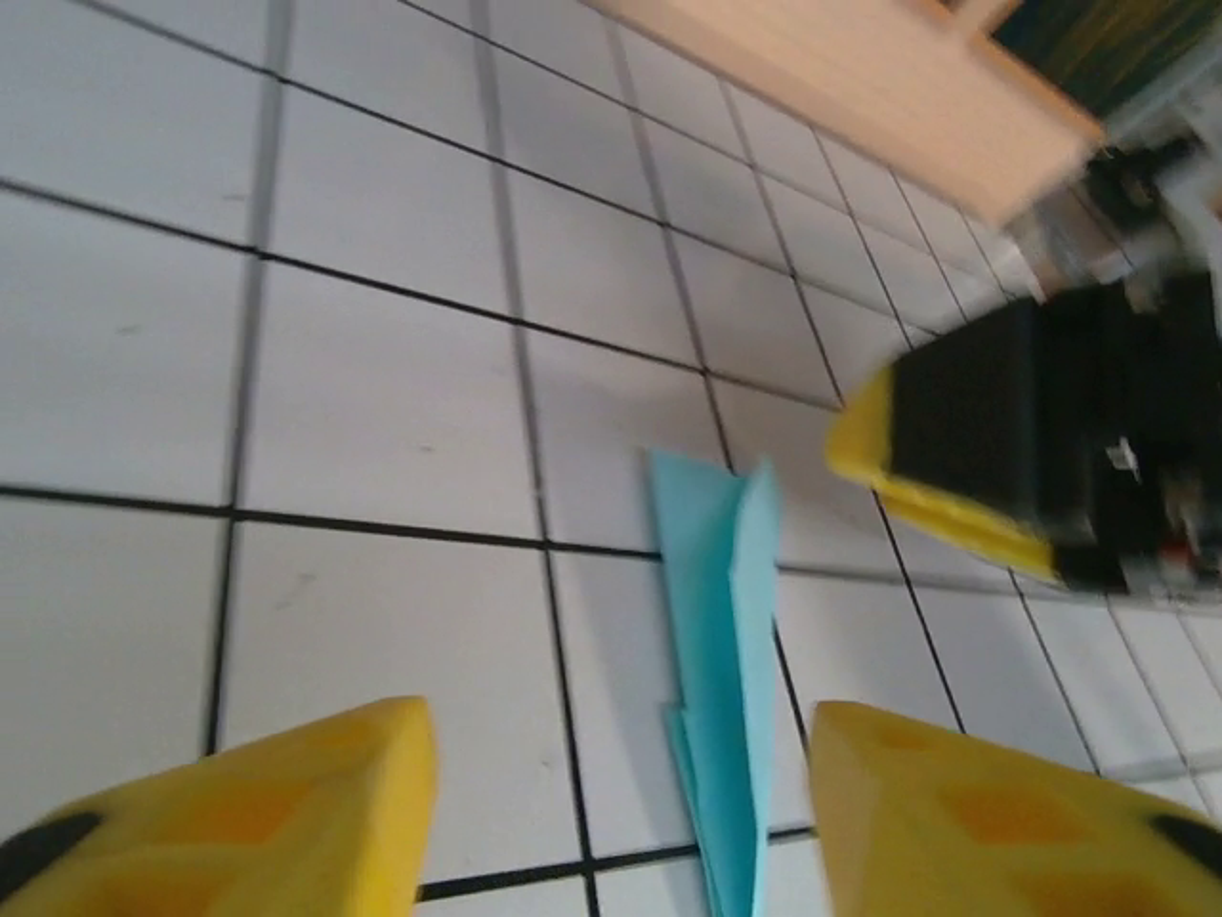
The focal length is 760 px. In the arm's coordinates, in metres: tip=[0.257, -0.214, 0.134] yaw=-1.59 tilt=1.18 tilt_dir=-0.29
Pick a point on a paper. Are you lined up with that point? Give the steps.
Paper: pixel (718, 520)
Where the gripper would land, going straight down: (325, 871)
Gap right in the image ≈ 0.129 m
Gap up in the image ≈ 0.142 m
Image right, in the arm's axes = (cos(yaw), sin(yaw)) = (cos(-1.59), sin(-1.59)) = (-0.019, -1.000)
Image up, in the arm's axes = (-sin(yaw), cos(yaw)) = (1.000, -0.019)
Move = gap right × image right + gap up × image up = 0.129 × (-0.019, -1.000) + 0.142 × (1.000, -0.019) = (0.140, -0.132) m
Target = tip + move = (0.257, -0.214) + (0.140, -0.132) = (0.397, -0.346) m
Length of the move = √(0.140² + (-0.132)²) = 0.192 m
Lined up (within 0.02 m)? 0.192 ≥ 0.02, so no
